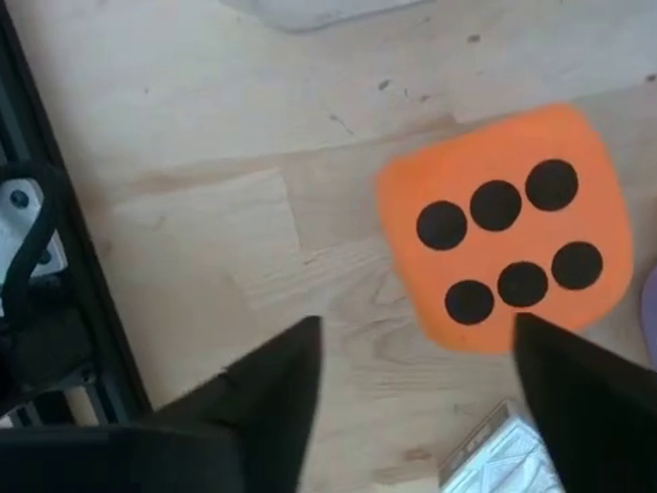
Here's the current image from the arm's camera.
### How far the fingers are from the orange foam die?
roughly 6 centimeters

